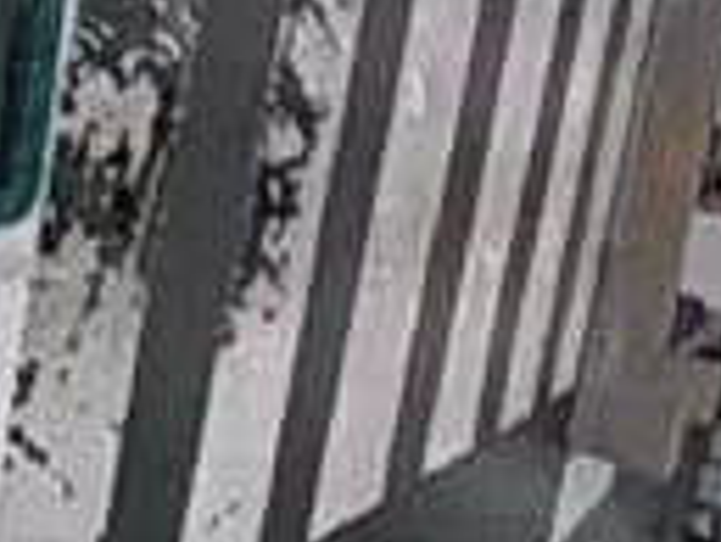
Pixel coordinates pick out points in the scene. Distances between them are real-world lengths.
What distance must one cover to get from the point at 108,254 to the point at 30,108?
176.1cm

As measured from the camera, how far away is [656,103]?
6.572 m

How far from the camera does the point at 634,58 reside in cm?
603.8

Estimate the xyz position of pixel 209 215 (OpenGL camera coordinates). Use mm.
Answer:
(-301, 112, -2381)

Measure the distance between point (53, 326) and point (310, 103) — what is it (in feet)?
3.107

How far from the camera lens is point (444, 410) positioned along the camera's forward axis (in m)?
4.242

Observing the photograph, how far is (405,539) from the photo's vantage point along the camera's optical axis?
4.170m

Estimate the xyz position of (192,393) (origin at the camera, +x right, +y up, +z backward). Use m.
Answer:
(-0.347, -0.249, -2.490)

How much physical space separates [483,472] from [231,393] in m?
2.494

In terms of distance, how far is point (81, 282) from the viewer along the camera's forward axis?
2022mm

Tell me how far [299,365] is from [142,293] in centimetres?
82.5

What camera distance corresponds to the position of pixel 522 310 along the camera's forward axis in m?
4.961

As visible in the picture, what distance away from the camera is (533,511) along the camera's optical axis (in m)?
6.147

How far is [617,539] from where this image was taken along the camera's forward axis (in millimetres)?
9649

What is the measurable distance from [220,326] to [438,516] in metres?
2.182

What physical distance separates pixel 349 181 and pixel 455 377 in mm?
1457

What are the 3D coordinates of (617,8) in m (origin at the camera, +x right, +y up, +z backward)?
(1.136, 1.178, -5.423)

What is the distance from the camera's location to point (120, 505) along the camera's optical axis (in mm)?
2323
